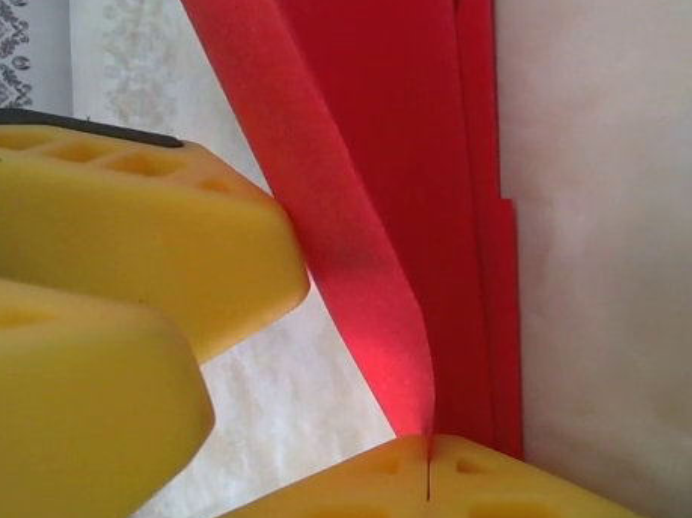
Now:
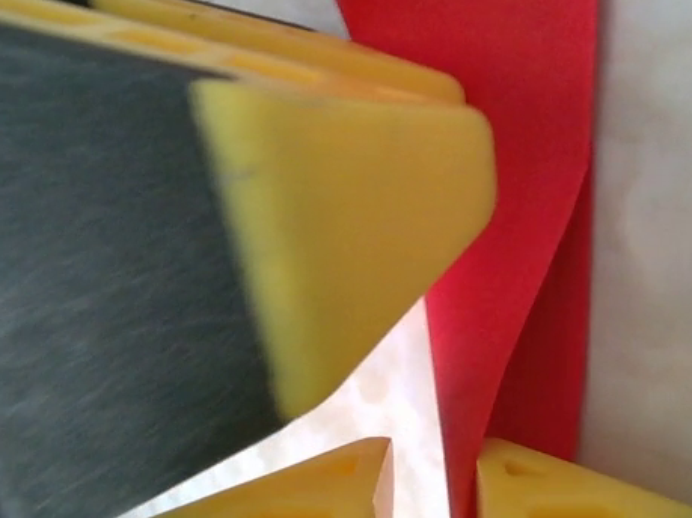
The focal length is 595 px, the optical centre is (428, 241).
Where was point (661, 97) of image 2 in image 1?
[562, 161]
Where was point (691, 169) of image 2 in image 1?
[591, 231]
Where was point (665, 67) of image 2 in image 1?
[564, 131]
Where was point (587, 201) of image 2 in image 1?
[507, 263]
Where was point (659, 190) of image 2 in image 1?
[566, 252]
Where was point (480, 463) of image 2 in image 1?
on the gripper
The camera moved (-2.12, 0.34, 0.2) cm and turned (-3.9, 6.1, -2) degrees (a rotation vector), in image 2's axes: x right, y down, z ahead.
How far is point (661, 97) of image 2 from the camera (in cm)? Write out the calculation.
In image 1: (562, 161)
Lens distortion: small
Without the rotation = (562, 161) rotated by (3.9, -6.1, 2) degrees = (501, 125)
Disparity in x = 501 - 661 = -160 px
Pixels from centre = 501 - 428 = 73 px
Depth = (focal length * move right - pixels from centre * move ahead) / disparity = (595 * (-2.12) - 73 * 0.2) / (-160) = (-1261.4 - 14.6) / (-160) = -1276 / (-160) = 8.0 cm
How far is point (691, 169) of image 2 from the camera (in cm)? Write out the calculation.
In image 1: (591, 231)
Lens distortion: small
Without the rotation = (591, 231) rotated by (3.9, -6.1, 2) degrees = (526, 196)
Disparity in x = 526 - 691 = -165 px
Pixels from centre = 526 - 428 = 98 px
Depth = (focal length * move right - pixels from centre * move ahead) / disparity = (595 * (-2.12) - 98 * 0.2) / (-165) = (-1261.4 - 19.6) / (-165) = -1281 / (-165) = 7.8 cm
